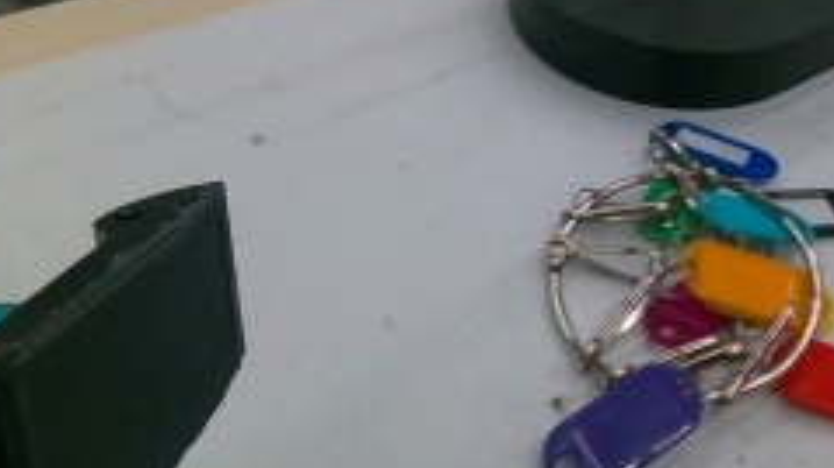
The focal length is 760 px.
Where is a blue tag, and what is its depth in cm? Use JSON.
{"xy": [643, 413], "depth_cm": 20.6}
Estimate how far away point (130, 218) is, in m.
0.08
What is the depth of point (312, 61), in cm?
33.0
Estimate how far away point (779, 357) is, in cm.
22.2
